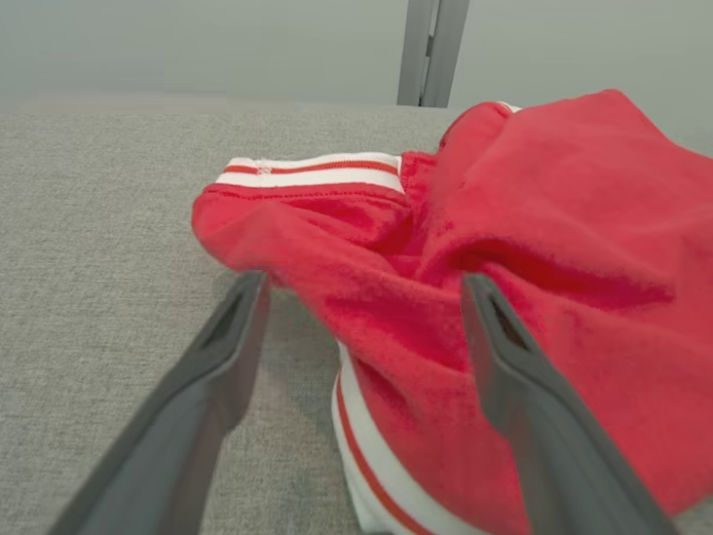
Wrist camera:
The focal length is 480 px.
Q: Pixel column 198, row 325 or pixel column 406, row 94, farther from camera?
A: Pixel column 406, row 94
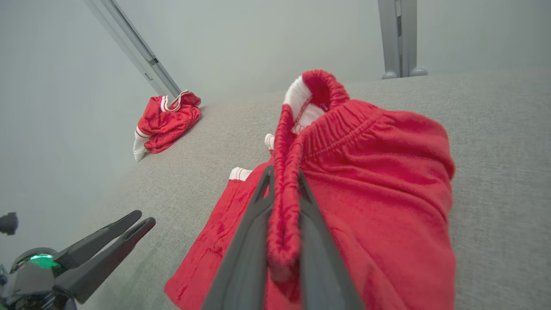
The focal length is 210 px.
Q: Pixel column 277, row 107 or pixel column 291, row 205, farther from camera?
A: Pixel column 277, row 107
